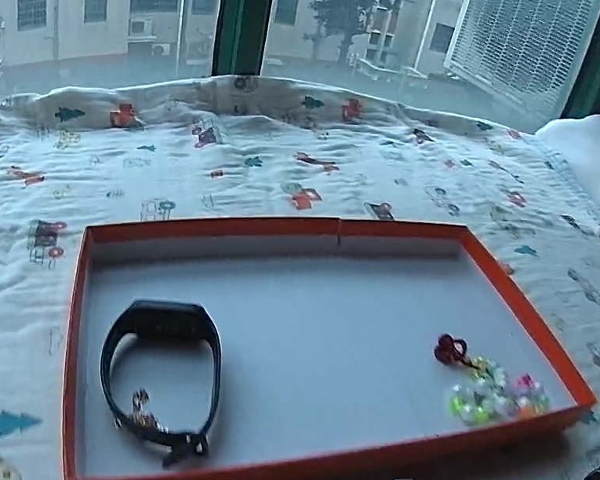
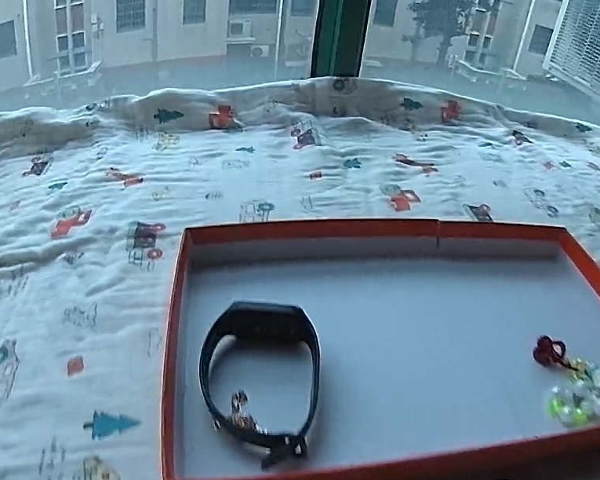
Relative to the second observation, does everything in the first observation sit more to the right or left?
left
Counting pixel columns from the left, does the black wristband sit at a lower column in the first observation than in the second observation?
yes
